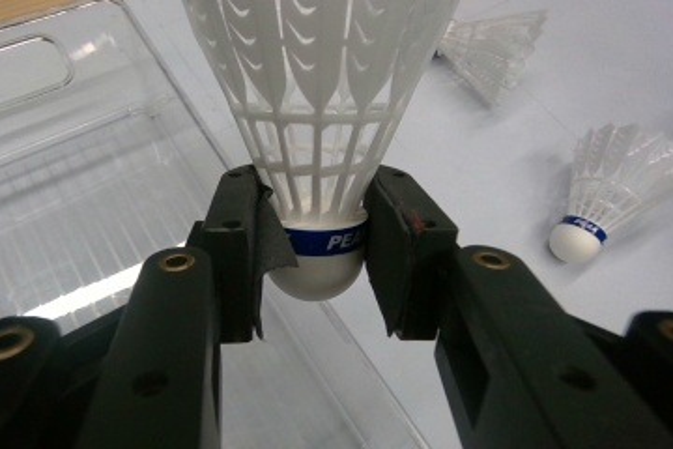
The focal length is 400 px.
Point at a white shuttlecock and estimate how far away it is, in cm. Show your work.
Position in the image: (630, 163)
Edge pixels: (579, 147), (632, 216)
Span in pixels = sqrt((632 - 579)^2 + (216 - 147)^2) = 87 px
Physical span: about 5.1 cm
Distance = focal length * physical span / span in pixels = 400 * 5.1 / 87 = 23.4 cm
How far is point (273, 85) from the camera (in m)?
0.08
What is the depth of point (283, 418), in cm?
19.5
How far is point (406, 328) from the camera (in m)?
0.09
